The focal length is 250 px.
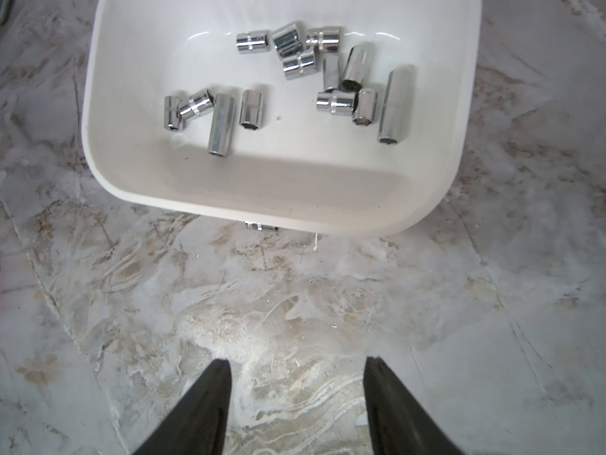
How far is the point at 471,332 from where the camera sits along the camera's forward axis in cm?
19.1

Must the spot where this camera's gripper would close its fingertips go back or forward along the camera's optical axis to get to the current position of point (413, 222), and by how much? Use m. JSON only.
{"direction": "forward", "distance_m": 0.042}

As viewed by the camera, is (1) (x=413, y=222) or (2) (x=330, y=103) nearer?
(1) (x=413, y=222)

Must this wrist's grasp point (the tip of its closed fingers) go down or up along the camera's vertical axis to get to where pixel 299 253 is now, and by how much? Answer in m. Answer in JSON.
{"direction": "up", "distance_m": 0.029}

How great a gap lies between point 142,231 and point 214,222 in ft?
0.251

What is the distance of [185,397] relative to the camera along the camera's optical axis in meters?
0.073

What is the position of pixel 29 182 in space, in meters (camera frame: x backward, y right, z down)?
(-0.272, -0.299, -0.045)

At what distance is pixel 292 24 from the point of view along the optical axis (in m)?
0.204

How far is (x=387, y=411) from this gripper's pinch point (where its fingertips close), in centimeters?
3.3

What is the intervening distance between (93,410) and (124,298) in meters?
0.112

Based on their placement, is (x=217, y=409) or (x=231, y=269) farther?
(x=231, y=269)

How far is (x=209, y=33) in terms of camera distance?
0.229 meters

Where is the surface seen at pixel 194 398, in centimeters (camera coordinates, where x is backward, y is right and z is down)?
(-7.2, -3.1, 4.5)

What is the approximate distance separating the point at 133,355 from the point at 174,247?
107 mm

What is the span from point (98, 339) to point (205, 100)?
24.3 centimetres

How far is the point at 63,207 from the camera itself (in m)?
0.263

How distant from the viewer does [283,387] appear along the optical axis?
21.7 cm

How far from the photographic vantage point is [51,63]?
0.269m

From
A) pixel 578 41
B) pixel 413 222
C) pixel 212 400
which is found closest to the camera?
pixel 212 400

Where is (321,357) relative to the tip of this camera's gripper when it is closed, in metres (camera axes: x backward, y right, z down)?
(-0.116, 0.016, 0.050)

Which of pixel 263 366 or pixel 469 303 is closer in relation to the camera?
pixel 469 303

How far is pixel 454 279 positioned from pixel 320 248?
0.103m

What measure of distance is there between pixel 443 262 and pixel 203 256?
20.1cm

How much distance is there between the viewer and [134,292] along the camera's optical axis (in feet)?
0.805

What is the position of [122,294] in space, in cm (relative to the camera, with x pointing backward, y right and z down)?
(-24.8, -17.8, 6.1)

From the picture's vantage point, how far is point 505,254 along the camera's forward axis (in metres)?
0.188

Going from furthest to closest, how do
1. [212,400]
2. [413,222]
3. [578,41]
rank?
[578,41], [413,222], [212,400]
